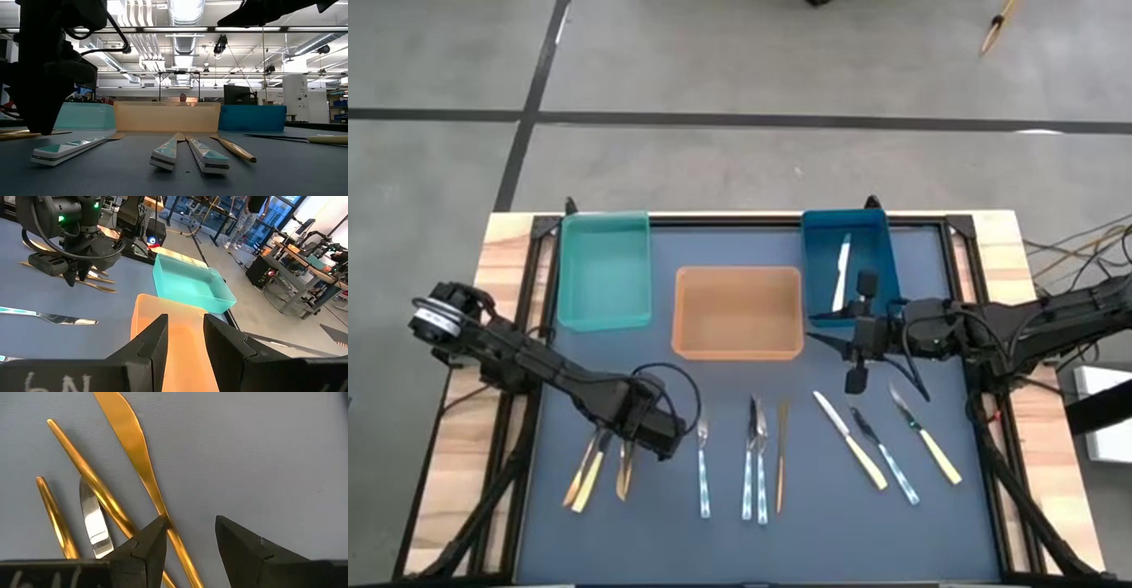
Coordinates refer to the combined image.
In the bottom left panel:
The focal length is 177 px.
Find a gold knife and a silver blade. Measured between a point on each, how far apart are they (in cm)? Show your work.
Gold knife: at (130, 441), depth ~ 10.1 cm
Silver blade: at (93, 514), depth ~ 11.3 cm
Gap across the image ~ 5.1 cm
Depth gap = 11.3 - 10.1 = 1.2 cm
Distance = sqrt(gap across the image**2 + depth gap**2) = sqrt(5.1**2 + 1.2**2) = 5.2 cm
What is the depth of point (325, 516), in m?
0.12
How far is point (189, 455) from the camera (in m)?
0.11
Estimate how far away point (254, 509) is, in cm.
11.6
